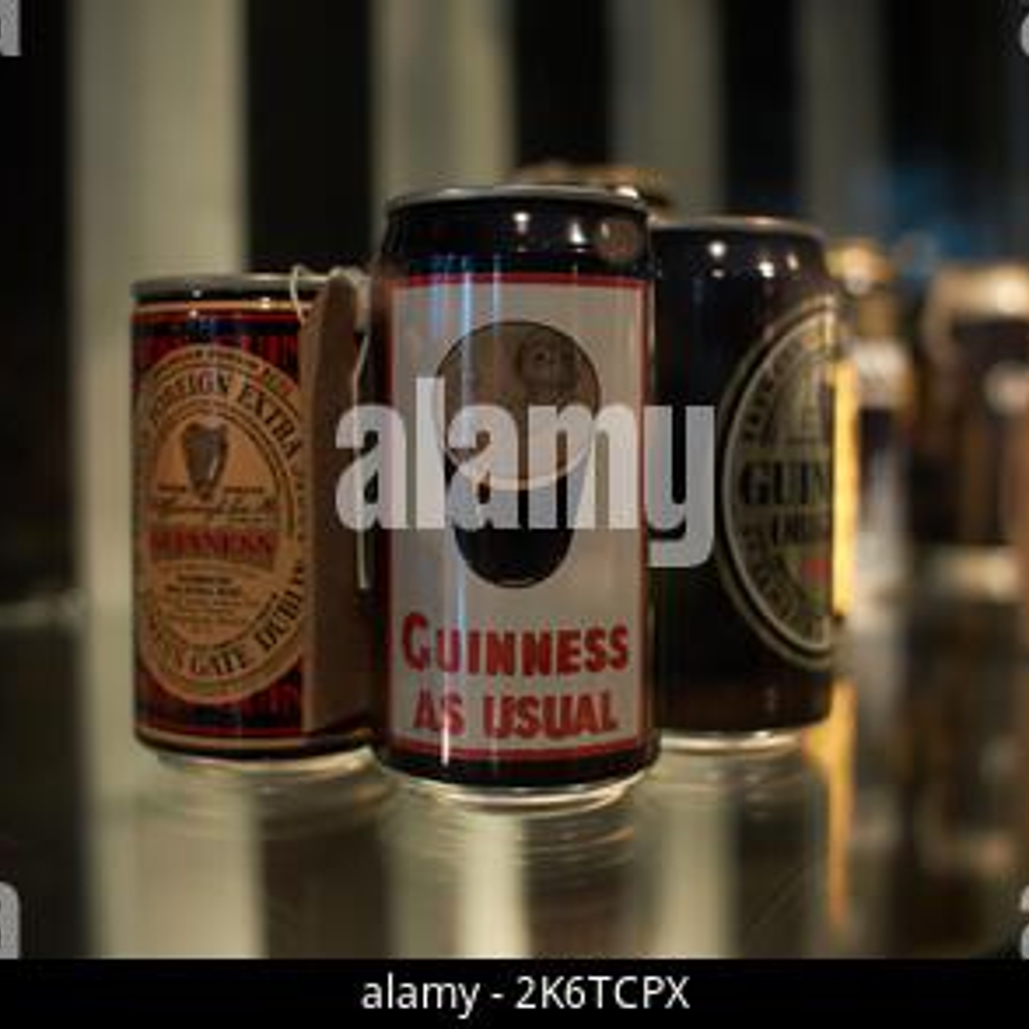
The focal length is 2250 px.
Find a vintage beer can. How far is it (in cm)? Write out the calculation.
Location: (519, 586)
Endpoints: (512, 187), (519, 796)
Span in the image = sqrt((519 - 512)**2 + (796 - 187)**2) = 609 px
Real span ~ 15.0 cm
Depth = focal length * real span / span in the image = 2250 * 15.0 / 609 = 55.4 cm
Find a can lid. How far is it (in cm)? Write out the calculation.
Location: (519, 197)
Endpoints: (390, 201), (638, 197)
Span in the image = sqrt((638 - 390)**2 + (201 - 197)**2) = 248 px
Real span ~ 6.0 cm
Depth = focal length * real span / span in the image = 2250 * 6.0 / 248 = 54.4 cm
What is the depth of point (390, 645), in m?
0.571
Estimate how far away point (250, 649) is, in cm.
58.9
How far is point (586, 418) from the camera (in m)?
0.556
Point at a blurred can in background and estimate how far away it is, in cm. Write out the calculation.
Location: (764, 477)
Endpoints: (736, 743), (750, 218)
Span in the image = sqrt((750 - 736)**2 + (743 - 218)**2) = 525 px
Real span ~ 14.3 cm
Depth = focal length * real span / span in the image = 2250 * 14.3 / 525 = 61.3 cm
